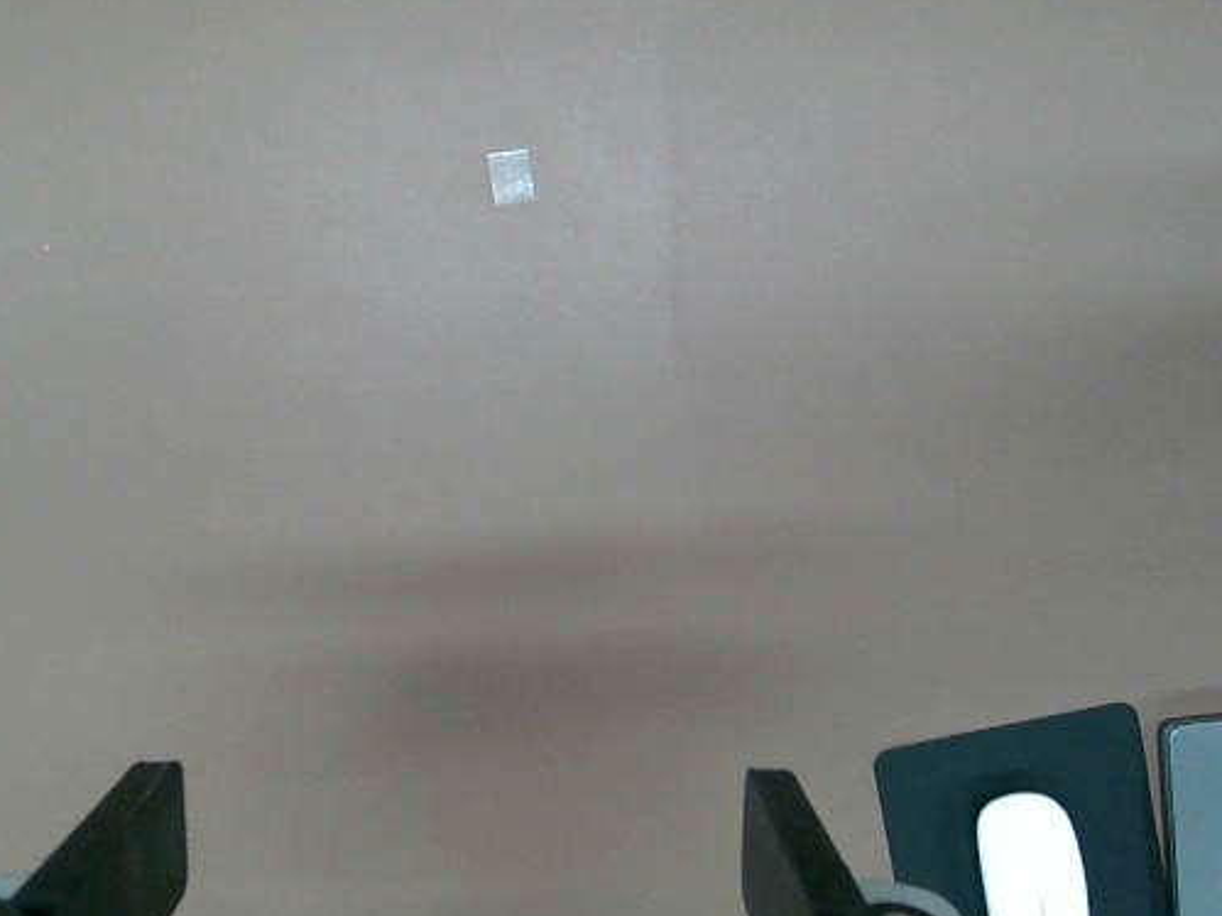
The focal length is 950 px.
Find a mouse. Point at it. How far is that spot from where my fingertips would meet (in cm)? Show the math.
Where the fingertips would meet: at (467, 788), depth ≈ 16.4 cm
Mouse: at (1034, 873), depth ≈ 56.8 cm
Ahead = object depth - fingertip depth = 56.8 - 16.4 = 40.4 cm
Right of the fingertips ≈ 31.7 cm
Down from the fingertips ≈ 20.6 cm
Straight-line distance = sqrt(ahead^2 + right^2 + down^2) = sqrt(40.4^2 + 31.7^2 + 20.6^2) = 55.3 cm
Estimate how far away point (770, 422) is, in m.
0.563
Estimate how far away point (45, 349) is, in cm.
56.9
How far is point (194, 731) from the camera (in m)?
0.589
